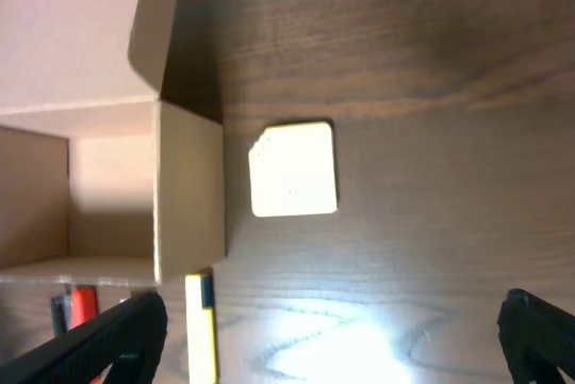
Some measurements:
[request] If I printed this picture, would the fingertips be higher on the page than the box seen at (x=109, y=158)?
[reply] No.
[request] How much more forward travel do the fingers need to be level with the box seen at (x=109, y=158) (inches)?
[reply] Estimated 10.8 inches.
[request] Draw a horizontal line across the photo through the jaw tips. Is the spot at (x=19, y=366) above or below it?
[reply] The spot at (x=19, y=366) appears below the jaw tips in the photo.
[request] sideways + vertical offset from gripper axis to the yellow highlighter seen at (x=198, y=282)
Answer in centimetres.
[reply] Shift 12.7 centimetres to the left and 14.7 centimetres down.
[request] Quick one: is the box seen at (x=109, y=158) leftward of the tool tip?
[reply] Yes.
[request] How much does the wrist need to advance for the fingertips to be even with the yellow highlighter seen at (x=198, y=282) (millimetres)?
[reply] 192 millimetres ahead.
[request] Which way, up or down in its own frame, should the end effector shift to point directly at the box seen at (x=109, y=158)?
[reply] To aim directly at the box seen at (x=109, y=158), the end effector must shift, in its own frame, down.
